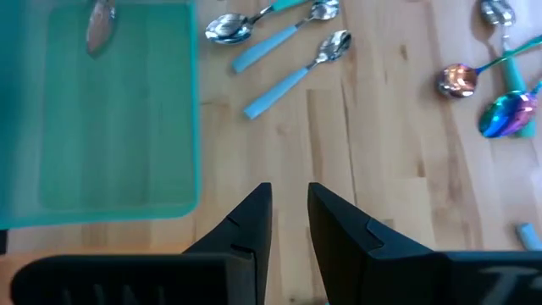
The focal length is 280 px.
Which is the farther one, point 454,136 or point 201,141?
point 454,136

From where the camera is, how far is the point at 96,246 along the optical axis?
0.279 m

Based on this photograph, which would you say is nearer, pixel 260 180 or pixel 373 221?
pixel 373 221

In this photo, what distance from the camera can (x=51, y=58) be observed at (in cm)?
30.2

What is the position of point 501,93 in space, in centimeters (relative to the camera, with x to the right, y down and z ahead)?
(28.6, -7.2, 33.9)

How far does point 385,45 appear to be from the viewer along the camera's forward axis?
33.7 cm

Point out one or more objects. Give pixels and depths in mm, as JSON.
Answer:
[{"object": "silver spoon bowl", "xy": [100, 26], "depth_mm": 308}]

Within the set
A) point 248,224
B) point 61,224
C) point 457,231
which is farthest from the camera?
point 457,231

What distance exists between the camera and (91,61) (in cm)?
30.5

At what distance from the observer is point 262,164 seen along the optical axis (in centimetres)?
30.4

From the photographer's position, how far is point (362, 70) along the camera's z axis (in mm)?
330

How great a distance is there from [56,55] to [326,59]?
0.996ft

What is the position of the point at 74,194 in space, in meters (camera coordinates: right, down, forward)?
(-0.204, 0.044, 0.284)

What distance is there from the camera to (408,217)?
30.9 cm

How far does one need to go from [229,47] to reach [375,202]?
242 millimetres

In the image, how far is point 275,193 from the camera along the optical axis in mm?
301

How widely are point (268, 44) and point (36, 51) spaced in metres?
0.255
